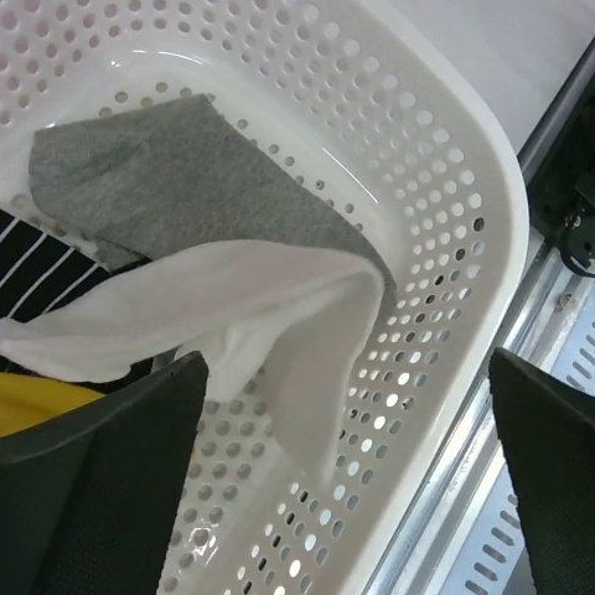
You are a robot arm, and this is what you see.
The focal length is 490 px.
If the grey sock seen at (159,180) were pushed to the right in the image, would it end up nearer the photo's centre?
yes
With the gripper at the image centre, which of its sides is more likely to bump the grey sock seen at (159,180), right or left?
left
